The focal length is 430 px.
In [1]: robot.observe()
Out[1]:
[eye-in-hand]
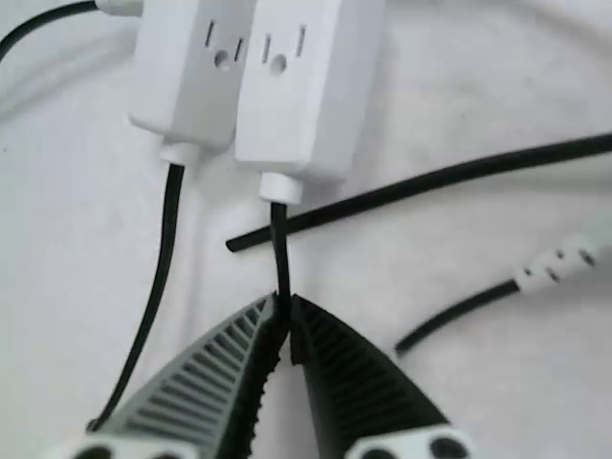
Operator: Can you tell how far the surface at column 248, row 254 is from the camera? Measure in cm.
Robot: 13.6 centimeters
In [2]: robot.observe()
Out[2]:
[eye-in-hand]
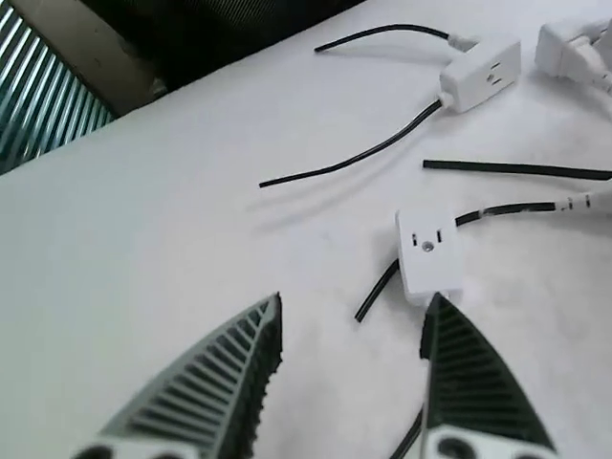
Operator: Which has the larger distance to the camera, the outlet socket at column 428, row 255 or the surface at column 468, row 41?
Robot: The surface at column 468, row 41
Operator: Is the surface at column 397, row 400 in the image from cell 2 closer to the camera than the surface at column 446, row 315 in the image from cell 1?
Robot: No
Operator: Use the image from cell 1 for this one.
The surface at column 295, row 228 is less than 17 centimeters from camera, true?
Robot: Yes
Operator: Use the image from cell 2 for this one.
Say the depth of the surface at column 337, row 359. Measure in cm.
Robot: 20.0 centimeters
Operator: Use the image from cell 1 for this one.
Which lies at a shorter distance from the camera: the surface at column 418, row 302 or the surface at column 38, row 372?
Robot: The surface at column 418, row 302
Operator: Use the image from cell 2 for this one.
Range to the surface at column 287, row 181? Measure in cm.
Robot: 25.4 centimeters
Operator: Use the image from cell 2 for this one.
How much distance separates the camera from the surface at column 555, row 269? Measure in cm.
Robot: 18.9 centimeters
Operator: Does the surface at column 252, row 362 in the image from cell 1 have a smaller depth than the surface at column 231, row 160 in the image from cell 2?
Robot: Yes
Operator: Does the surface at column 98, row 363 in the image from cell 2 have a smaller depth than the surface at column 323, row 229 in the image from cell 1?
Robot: No
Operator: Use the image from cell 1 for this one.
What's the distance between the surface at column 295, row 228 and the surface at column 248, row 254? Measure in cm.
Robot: 2.3 centimeters
